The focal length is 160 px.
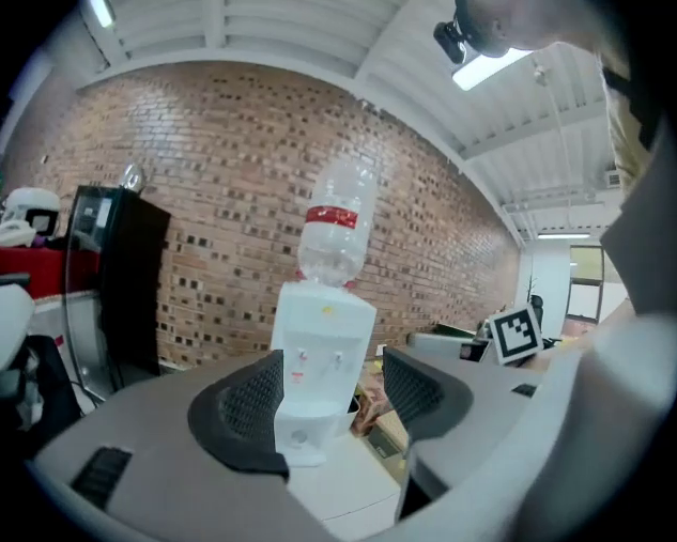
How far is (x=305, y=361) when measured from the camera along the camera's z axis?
1.509 ft

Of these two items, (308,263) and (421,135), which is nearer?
(308,263)

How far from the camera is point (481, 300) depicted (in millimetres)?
1916

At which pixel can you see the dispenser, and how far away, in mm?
(318, 362), 470 mm

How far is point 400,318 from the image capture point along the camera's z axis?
4.193ft

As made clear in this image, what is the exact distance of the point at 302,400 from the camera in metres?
0.470

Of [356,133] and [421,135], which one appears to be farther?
[421,135]

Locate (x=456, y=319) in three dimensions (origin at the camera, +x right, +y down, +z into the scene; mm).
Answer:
(1400, 573, 1640)

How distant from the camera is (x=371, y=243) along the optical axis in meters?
1.121

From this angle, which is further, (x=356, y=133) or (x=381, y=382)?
(x=356, y=133)

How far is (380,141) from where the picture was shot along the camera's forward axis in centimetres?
109.2

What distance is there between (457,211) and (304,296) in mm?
1933

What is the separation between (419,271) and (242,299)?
1.358 metres

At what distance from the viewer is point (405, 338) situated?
132.9cm

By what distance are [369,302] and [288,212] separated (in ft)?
2.677

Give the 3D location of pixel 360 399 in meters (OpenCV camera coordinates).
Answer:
(0.128, 0.722, 0.764)

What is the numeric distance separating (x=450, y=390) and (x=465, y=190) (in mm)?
2426

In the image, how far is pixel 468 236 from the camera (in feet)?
5.371
